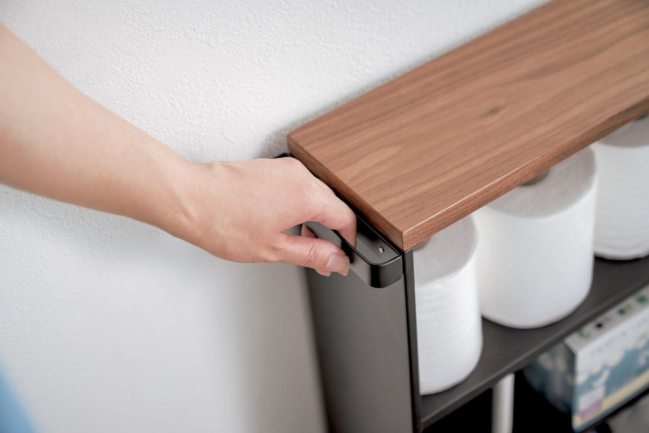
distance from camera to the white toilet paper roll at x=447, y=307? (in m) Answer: 0.649
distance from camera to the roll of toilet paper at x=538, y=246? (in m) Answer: 0.673
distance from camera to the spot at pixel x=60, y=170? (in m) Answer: 0.505
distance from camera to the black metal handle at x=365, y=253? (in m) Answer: 0.587
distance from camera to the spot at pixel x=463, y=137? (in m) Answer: 0.625
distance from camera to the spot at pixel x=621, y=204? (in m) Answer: 0.744
